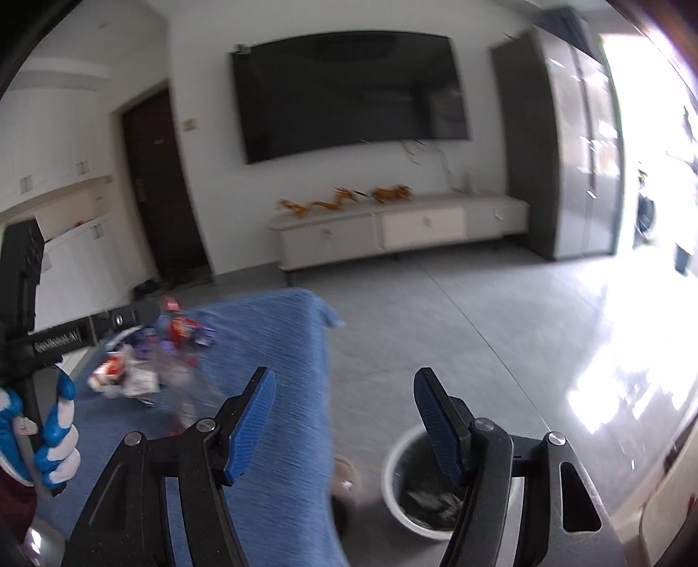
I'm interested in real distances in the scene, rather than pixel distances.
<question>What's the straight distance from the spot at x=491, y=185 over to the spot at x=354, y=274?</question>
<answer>About 1.340 metres.</answer>
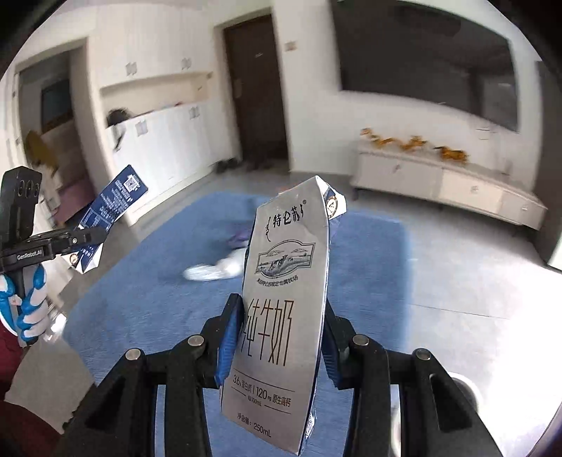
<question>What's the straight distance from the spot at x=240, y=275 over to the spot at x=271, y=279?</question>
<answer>About 0.276 metres.</answer>
